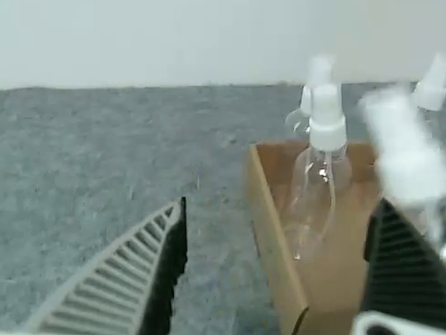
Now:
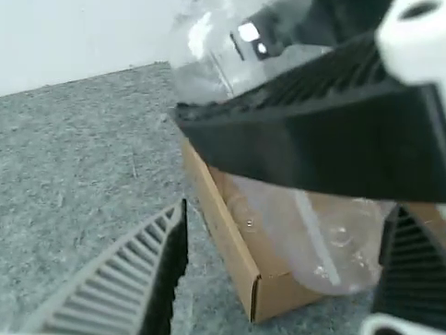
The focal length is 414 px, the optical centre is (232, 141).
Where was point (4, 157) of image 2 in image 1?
[86, 144]
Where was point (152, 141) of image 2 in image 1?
[218, 158]
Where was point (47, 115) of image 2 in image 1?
[127, 114]
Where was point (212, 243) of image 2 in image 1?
[260, 264]
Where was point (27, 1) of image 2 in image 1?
[129, 8]
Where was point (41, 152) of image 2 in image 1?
[118, 146]
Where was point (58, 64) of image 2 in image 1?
[142, 68]
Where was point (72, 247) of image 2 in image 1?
hidden
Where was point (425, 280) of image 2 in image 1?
on the gripper
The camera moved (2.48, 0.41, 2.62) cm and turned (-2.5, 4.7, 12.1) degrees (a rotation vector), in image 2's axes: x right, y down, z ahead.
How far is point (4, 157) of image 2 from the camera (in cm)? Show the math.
In image 1: (86, 144)
Lens distortion: small
Without the rotation = (86, 144) rotated by (2.5, -4.7, -12.1) degrees = (49, 161)
Shift in x = 49 - 4 = 45 px
Pixels from centre = 49 - 232 = -183 px
Depth = (focal length * move right - pixels from centre * move ahead) / shift = (414 * 2.48 - (-183) * 2.62) / 45 = (1026.72 - (-479.46)) / 45 = 1506.18 / 45 = 33.5 cm
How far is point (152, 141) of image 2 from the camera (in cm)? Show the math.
In image 1: (218, 158)
Lens distortion: small
Without the rotation = (218, 158) rotated by (2.5, -4.7, -12.1) degrees = (186, 146)
Shift in x = 186 - 152 = 34 px
Pixels from centre = 186 - 232 = -46 px
Depth = (focal length * move right - pixels from centre * move ahead) / shift = (414 * 2.48 - (-46) * 2.62) / 34 = (1026.72 - (-120.52)) / 34 = 1147.24 / 34 = 33.7 cm
